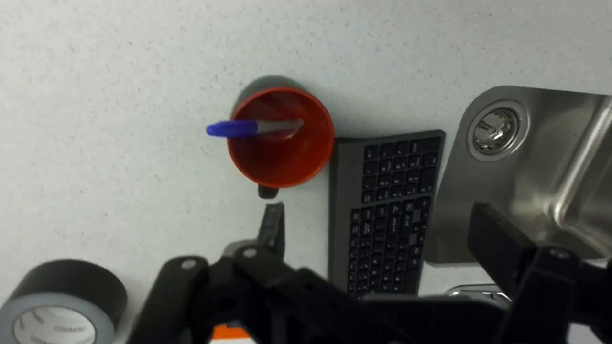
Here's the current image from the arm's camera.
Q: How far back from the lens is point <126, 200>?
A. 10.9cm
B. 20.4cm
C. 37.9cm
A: C.
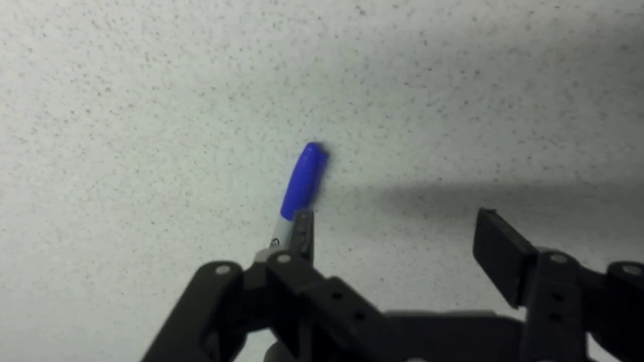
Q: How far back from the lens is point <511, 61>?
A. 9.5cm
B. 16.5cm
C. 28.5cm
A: B.
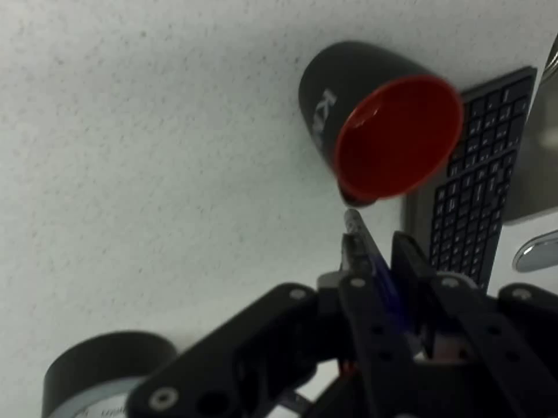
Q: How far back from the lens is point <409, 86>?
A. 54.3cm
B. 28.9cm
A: B.
